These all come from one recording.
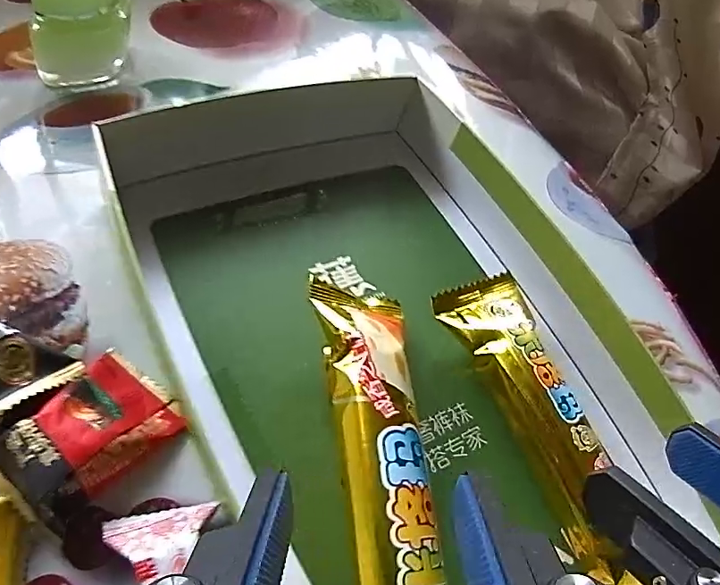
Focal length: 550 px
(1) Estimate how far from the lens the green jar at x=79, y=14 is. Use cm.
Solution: 21.5 cm
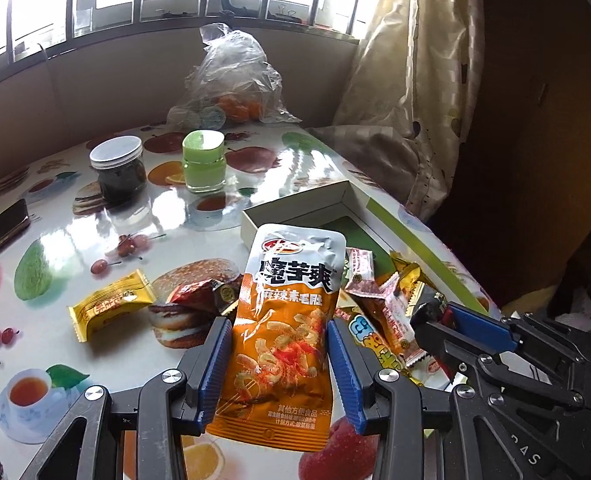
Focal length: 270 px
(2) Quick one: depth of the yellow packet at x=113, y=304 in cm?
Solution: 17.1 cm
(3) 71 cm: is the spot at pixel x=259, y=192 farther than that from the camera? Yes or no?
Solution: No
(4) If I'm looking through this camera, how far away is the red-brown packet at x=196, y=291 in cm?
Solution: 19.1 cm
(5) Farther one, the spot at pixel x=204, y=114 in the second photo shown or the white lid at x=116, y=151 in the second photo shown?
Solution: The spot at pixel x=204, y=114 in the second photo shown
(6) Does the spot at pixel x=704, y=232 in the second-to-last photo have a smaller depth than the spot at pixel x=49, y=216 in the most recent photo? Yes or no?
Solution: No
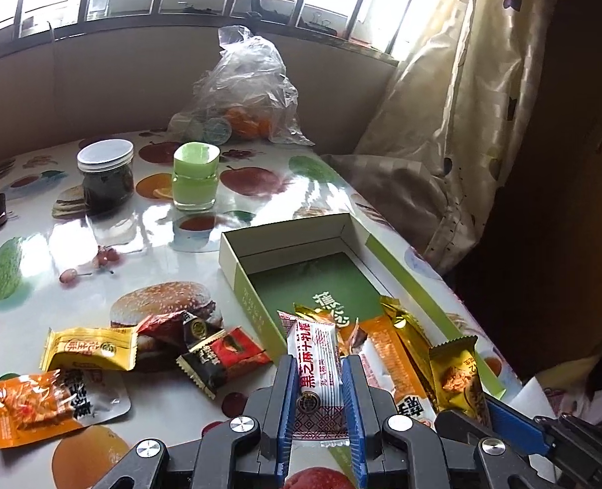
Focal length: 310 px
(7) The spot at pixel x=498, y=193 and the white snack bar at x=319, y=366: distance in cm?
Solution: 86.6 cm
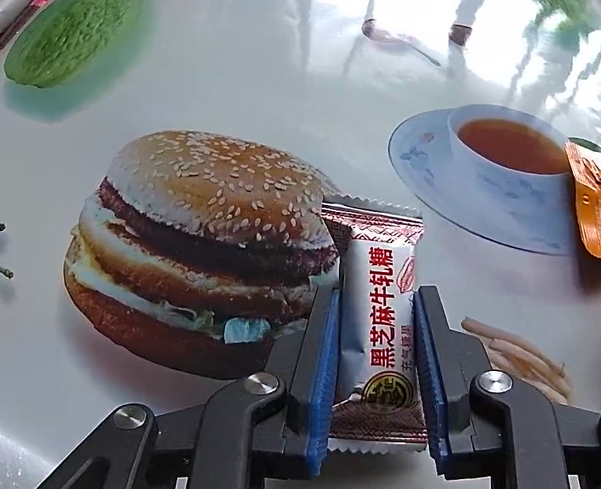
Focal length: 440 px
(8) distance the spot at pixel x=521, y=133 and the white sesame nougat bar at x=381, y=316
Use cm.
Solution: 10.9 cm
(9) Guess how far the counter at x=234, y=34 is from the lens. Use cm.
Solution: 17.7 cm
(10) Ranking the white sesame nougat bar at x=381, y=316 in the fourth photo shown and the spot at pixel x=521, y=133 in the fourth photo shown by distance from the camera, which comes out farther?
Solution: The spot at pixel x=521, y=133 in the fourth photo shown
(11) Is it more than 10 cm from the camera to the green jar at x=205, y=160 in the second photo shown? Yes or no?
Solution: Yes
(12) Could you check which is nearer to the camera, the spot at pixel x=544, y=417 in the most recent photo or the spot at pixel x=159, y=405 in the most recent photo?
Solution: The spot at pixel x=544, y=417 in the most recent photo
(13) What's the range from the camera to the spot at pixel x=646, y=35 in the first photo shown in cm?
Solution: 47.5 cm
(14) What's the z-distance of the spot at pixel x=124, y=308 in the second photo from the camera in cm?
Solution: 17.6 cm
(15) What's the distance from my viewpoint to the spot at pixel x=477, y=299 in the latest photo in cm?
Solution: 13.5 cm
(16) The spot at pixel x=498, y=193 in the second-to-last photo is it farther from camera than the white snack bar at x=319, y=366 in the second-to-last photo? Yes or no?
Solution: Yes
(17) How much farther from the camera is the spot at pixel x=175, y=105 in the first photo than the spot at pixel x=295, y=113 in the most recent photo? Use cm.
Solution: 3.0 cm
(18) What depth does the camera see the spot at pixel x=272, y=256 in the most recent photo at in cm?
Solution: 14.0 cm
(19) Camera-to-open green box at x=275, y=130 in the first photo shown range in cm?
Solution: 22.8 cm
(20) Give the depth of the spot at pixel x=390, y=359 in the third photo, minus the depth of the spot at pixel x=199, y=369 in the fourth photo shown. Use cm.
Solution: 10.2 cm
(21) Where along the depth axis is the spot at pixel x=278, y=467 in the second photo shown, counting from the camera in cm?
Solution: 13.1 cm
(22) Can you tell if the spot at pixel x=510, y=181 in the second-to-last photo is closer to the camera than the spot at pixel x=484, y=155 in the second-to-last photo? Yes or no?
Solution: No
